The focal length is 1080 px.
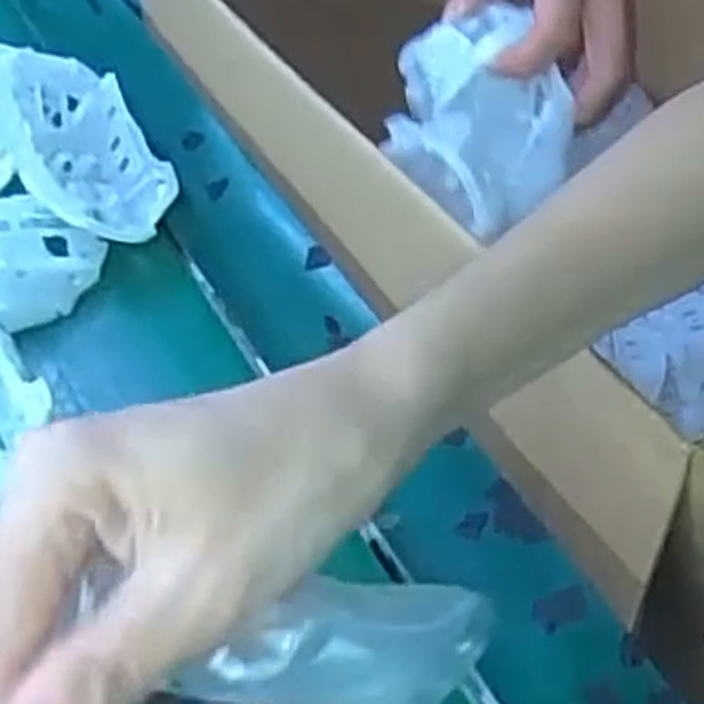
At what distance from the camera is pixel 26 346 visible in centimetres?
50.3

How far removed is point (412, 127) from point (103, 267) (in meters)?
0.17

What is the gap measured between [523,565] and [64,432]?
192 mm

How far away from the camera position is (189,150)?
57.2 cm

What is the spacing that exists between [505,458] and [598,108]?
0.17m

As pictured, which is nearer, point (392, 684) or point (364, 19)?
point (392, 684)

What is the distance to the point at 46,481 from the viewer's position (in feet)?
0.76

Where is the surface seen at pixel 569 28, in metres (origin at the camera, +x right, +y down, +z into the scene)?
(0.094, -0.140, 0.454)

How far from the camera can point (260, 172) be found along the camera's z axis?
535mm

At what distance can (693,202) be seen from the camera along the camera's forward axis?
326mm

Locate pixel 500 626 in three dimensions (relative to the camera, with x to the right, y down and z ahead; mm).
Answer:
(51, 94, 365)

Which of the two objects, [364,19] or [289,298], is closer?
[289,298]

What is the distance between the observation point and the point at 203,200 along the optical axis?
0.55 metres

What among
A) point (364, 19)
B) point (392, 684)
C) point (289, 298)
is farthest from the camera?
point (364, 19)

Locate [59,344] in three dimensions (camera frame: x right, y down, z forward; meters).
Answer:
(-0.128, -0.003, 0.505)

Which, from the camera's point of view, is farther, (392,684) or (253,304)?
(253,304)

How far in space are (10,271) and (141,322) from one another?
0.06 m

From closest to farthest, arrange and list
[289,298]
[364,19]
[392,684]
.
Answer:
[392,684] < [289,298] < [364,19]

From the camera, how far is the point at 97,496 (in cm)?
23.3

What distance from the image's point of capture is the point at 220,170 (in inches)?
21.72

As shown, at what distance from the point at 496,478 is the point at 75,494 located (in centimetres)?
20.5

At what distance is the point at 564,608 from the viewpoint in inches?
14.39

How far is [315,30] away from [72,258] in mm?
356
